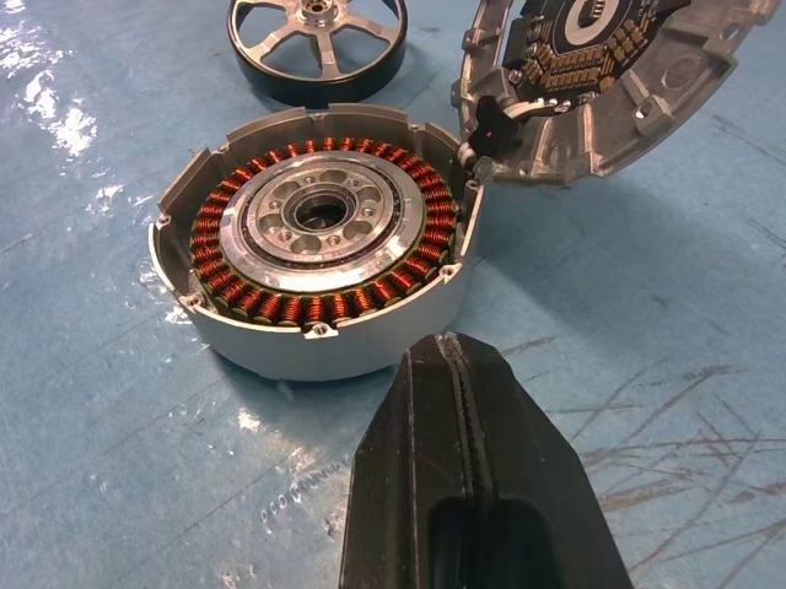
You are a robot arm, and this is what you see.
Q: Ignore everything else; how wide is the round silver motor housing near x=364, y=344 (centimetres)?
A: Approximately 9 centimetres
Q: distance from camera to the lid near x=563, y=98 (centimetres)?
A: Approximately 13 centimetres
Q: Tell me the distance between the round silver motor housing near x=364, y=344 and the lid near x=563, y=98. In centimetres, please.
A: Approximately 8 centimetres
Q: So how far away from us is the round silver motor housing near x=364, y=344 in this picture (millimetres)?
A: Approximately 122 millimetres
